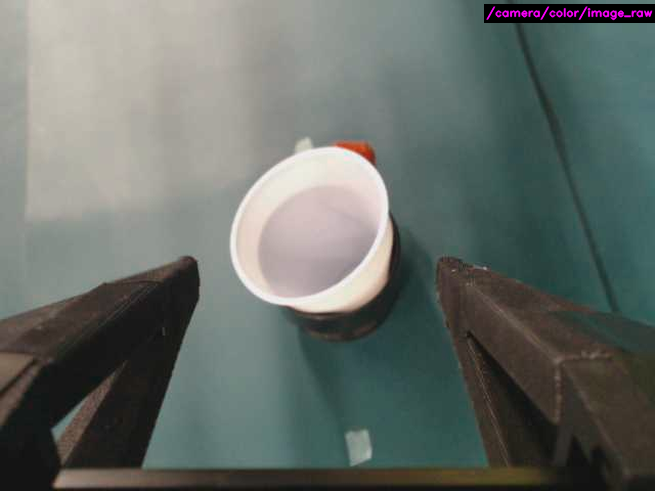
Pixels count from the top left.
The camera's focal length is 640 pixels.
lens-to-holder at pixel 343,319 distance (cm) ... 32.7
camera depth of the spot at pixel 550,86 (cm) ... 40.8
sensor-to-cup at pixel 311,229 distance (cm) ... 34.3
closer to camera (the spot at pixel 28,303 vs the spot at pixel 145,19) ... spot at pixel 28,303
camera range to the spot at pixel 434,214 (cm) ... 38.6
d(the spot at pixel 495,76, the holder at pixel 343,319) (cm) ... 20.2
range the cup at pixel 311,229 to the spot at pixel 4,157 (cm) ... 24.3
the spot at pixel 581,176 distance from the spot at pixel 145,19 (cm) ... 32.6
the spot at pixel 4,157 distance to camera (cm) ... 43.8
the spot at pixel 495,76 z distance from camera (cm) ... 41.5
